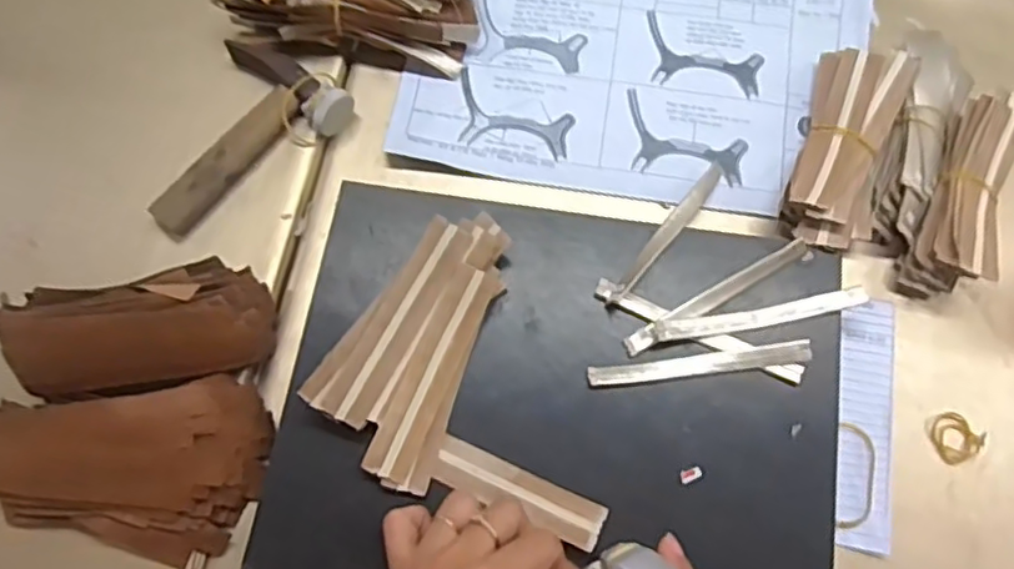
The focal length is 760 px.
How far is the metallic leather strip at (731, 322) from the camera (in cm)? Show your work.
Edge pixels: (624, 342), (865, 291)
Physical size ~ 13.9 cm
Apparent size = sqrt((865 - 624)**2 + (342 - 291)**2) = 246 px
Depth = focal length * physical size / apparent size = 760 * 13.9 / 246 = 42.9 cm
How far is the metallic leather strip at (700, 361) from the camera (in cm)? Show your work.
Edge pixels: (587, 380), (811, 351)
Physical size ~ 12.5 cm
Apparent size = sqrt((811 - 587)**2 + (380 - 351)**2) = 226 px
Depth = focal length * physical size / apparent size = 760 * 12.5 / 226 = 42.0 cm
